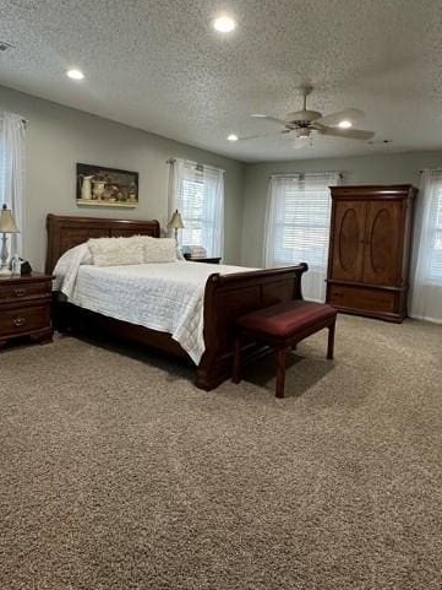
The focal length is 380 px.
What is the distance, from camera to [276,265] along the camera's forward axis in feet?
23.7

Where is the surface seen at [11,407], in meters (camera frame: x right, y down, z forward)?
(-1.42, 0.74, 2.65)

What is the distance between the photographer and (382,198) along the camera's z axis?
5.61 meters

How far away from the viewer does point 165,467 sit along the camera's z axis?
2.17 m

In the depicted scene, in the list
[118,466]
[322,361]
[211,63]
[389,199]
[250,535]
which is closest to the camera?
[250,535]

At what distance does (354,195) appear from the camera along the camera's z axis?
5831 mm

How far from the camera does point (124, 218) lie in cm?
502

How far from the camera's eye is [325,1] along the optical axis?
2.00 metres

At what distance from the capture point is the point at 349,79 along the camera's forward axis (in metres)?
3.06

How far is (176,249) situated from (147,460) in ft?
11.3

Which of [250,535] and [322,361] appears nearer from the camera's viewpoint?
[250,535]

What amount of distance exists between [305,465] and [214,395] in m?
0.95

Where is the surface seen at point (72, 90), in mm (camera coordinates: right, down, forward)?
(-1503, -2080, 3579)

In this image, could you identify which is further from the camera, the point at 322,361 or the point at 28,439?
the point at 322,361

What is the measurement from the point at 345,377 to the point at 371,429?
0.87 m

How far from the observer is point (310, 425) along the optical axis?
269 cm

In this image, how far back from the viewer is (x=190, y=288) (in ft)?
10.6

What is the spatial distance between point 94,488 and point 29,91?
12.3ft

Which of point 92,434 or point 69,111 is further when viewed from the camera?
point 69,111

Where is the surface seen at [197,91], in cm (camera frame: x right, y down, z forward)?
(-23, -199, 349)

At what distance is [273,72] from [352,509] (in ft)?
10.00

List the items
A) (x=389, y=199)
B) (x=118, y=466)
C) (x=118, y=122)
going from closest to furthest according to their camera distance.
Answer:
1. (x=118, y=466)
2. (x=118, y=122)
3. (x=389, y=199)

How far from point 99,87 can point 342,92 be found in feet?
7.59
